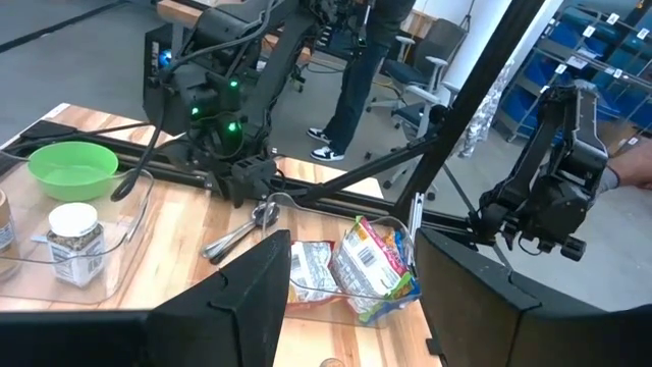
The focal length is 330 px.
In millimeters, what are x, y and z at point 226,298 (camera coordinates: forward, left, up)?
(62, 19, -21)

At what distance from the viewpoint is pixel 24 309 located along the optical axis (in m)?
0.39

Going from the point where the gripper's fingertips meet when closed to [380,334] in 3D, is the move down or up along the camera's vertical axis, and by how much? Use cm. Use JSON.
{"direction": "down", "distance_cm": 21.7}

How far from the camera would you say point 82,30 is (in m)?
2.99

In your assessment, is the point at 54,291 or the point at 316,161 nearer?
the point at 54,291

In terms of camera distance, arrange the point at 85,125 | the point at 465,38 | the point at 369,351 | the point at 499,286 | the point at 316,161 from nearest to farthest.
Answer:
the point at 499,286
the point at 369,351
the point at 85,125
the point at 316,161
the point at 465,38

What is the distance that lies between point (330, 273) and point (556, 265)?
2683mm

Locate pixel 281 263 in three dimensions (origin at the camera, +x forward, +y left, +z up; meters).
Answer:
(0.087, 0.012, -0.020)

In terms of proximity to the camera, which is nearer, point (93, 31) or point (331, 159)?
point (331, 159)

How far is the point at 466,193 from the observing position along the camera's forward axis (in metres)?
2.97

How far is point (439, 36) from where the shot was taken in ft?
11.66

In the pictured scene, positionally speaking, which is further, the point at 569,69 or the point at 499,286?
the point at 569,69

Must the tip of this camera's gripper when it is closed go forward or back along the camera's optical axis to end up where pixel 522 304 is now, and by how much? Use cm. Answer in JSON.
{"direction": "back", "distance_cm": 5.0}

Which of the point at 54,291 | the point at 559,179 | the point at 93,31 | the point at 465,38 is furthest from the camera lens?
the point at 465,38

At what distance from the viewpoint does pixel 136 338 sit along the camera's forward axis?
0.115 feet

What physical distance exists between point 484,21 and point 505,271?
428.9cm

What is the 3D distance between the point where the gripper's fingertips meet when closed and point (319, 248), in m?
0.44

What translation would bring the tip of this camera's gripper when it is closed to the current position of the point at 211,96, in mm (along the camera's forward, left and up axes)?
(298, 155, 131)

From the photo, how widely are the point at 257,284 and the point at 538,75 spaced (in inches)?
202.34

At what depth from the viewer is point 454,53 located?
11.910 feet

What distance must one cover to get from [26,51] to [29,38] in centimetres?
26.5

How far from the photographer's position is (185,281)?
486mm

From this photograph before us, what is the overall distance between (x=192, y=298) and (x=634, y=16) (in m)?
5.20

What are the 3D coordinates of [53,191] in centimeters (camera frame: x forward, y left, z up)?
(50.4, 42.4, -0.7)

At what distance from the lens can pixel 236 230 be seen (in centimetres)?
59.3

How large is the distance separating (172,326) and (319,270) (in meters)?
0.48

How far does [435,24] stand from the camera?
3.56 meters
